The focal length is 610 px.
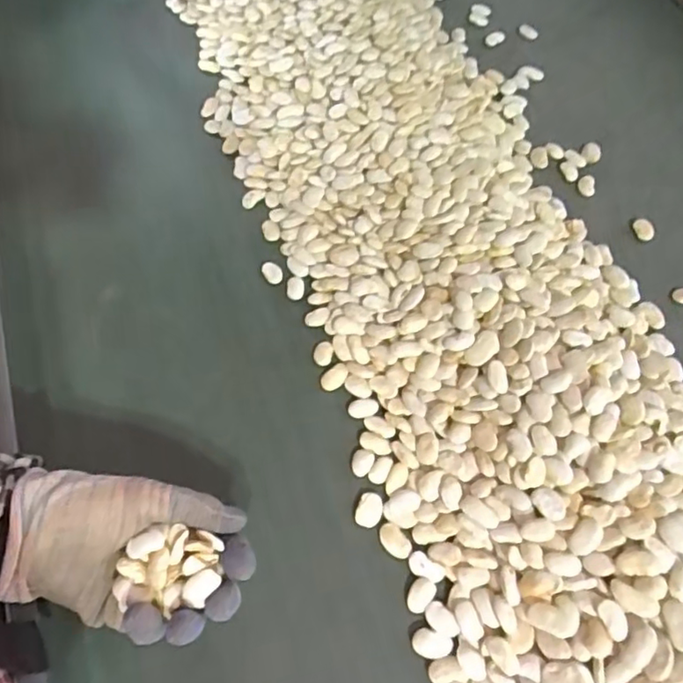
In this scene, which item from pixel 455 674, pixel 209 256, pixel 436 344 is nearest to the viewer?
pixel 455 674

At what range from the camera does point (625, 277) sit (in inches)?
20.78

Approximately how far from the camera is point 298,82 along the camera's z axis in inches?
23.99

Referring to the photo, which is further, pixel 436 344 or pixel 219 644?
pixel 436 344

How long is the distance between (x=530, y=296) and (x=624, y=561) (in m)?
0.20

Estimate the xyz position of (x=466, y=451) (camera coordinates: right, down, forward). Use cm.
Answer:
(9.2, 8.1, 44.7)

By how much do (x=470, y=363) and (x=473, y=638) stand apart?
0.635 feet

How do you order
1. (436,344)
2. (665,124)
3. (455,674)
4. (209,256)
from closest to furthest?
(455,674)
(436,344)
(209,256)
(665,124)

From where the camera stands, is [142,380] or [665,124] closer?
[142,380]

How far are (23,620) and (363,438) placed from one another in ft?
0.81

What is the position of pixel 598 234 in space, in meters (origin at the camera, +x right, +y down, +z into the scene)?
(0.234, -0.097, 0.552)

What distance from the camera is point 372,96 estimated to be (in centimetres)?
58.0

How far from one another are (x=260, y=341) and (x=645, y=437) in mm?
303

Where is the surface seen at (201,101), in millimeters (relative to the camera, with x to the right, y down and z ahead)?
(-145, -249, 629)

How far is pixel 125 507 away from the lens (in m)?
0.37

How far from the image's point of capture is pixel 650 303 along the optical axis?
518mm

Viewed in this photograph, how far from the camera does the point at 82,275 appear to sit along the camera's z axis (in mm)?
542

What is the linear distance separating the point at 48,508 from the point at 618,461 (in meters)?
0.37

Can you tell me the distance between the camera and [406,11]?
2.159ft

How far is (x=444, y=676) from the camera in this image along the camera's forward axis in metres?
0.39

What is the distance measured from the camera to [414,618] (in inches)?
15.87

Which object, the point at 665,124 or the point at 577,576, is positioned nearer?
the point at 577,576

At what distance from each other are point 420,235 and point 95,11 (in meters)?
0.54
